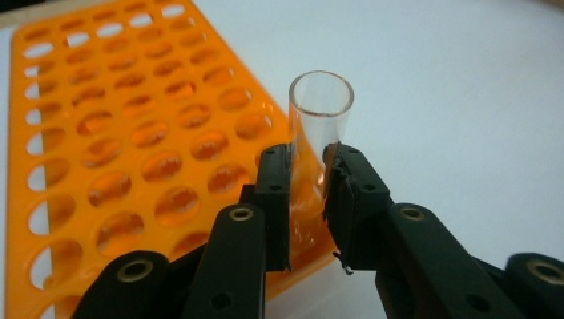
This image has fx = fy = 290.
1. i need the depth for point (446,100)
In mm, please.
213 millimetres
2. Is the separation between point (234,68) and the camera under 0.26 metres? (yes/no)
Yes
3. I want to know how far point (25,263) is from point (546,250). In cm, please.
23.1 centimetres
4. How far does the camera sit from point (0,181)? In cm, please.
18.5 centimetres
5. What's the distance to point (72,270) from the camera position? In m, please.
0.102 metres
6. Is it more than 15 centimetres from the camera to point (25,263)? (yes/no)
No
